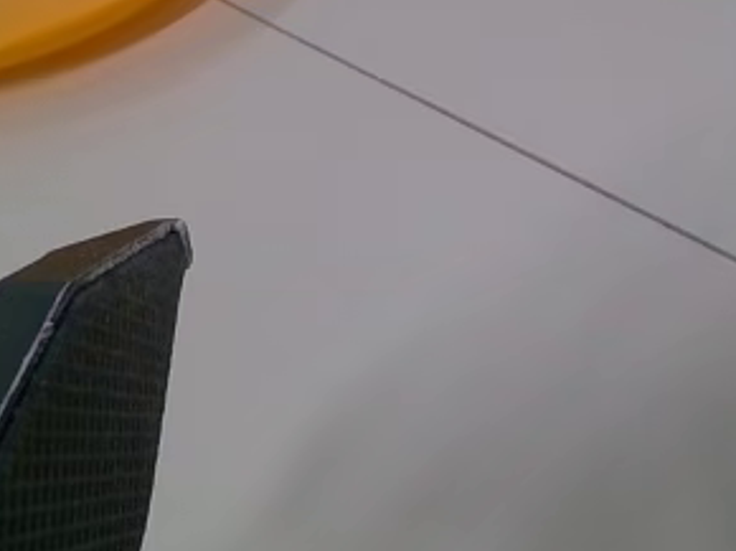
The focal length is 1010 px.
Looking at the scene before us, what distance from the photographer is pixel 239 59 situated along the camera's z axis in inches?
12.20

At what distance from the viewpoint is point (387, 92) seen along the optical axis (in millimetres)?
292

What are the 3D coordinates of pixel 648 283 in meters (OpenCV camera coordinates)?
(0.065, 0.002, 0.230)

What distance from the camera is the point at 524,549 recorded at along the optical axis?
7.19 inches

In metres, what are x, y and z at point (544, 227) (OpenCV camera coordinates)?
(0.044, -0.012, 0.247)

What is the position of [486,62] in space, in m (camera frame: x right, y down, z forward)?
(0.036, -0.065, 0.300)

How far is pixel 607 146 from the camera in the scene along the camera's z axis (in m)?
0.268

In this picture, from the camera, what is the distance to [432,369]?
21.6 cm

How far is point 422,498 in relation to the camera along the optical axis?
0.193 meters

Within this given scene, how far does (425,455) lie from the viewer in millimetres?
200

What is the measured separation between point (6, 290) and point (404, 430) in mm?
135

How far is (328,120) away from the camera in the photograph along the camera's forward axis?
28.6 centimetres

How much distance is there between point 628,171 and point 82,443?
0.208 m

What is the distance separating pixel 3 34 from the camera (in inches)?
12.55
